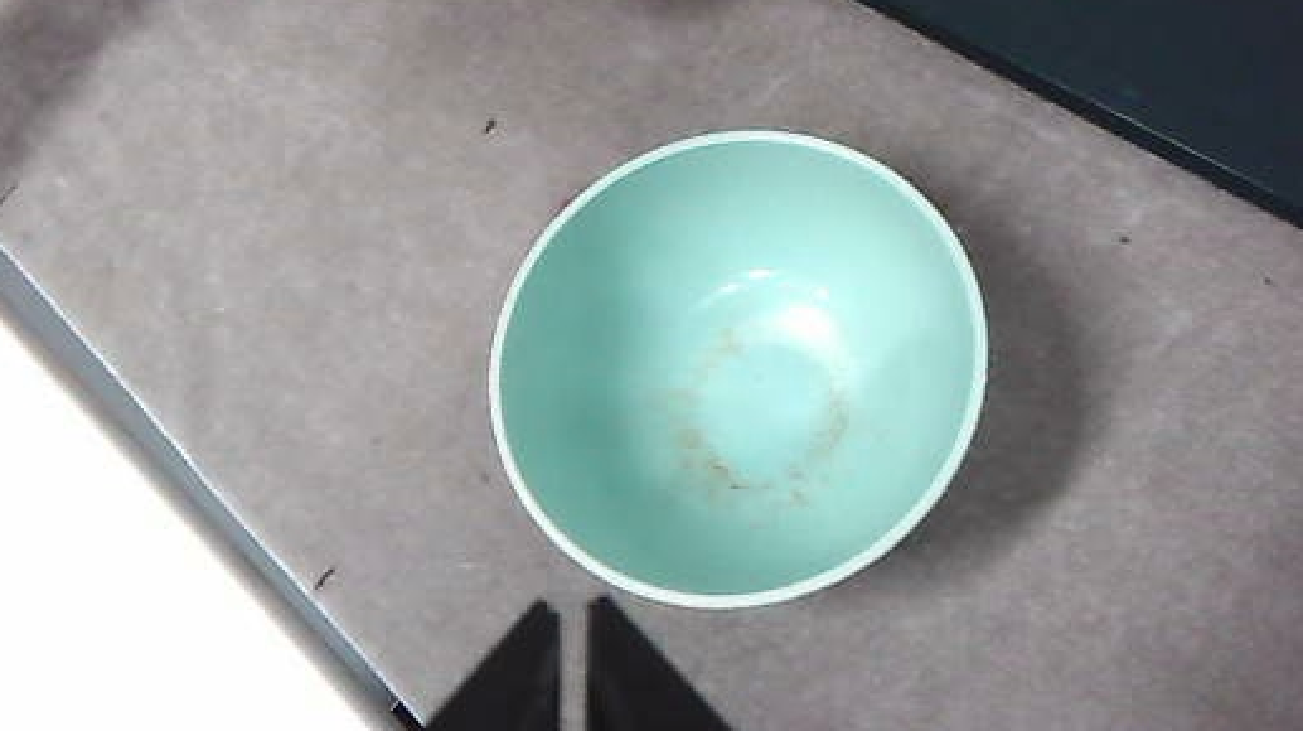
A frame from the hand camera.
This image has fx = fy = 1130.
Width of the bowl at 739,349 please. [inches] 4.8 in
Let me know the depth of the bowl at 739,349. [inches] 13.0 in
